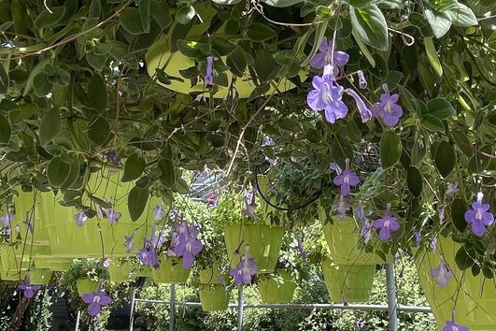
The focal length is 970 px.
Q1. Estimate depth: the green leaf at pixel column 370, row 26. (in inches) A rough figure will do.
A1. 24

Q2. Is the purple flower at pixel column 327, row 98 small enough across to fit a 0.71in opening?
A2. no

